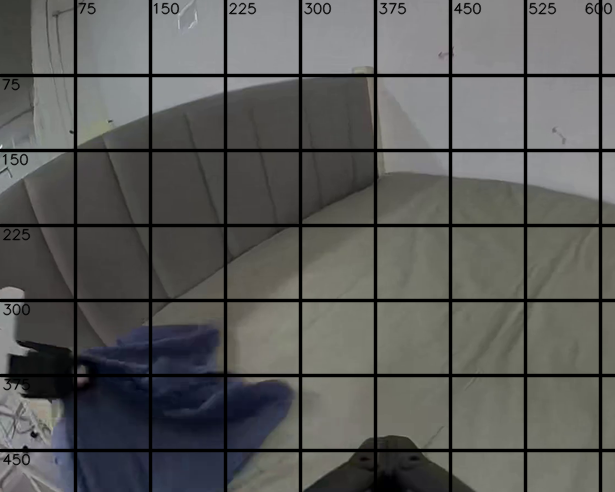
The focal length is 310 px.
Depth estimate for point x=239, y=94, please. around 67.4 centimeters
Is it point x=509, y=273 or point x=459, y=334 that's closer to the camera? point x=459, y=334
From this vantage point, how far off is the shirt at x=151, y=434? around 31.6 centimeters
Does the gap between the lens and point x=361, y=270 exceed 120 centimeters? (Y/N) N
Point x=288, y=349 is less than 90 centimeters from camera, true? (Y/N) Y
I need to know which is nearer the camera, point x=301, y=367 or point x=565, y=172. point x=301, y=367
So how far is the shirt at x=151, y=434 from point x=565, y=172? around 108.5 centimeters
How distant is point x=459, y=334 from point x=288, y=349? around 22.3 centimeters
